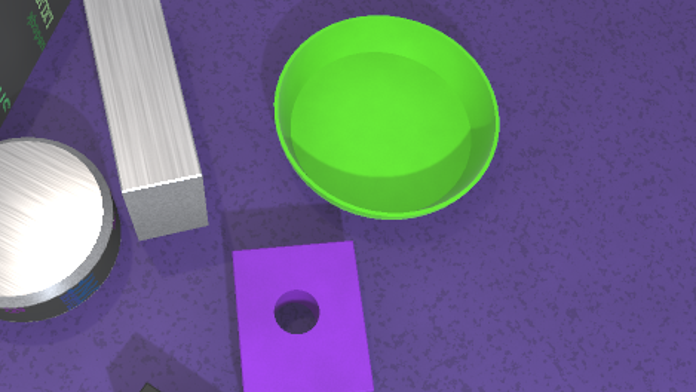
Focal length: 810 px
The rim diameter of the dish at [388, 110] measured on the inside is 116 millimetres.
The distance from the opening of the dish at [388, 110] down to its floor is 22 millimetres.
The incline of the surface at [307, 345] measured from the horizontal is 0 deg.
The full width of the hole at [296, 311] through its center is 22 millimetres.
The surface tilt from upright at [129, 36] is 90 deg.
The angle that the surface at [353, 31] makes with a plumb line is 16 deg.
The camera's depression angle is 66 deg.
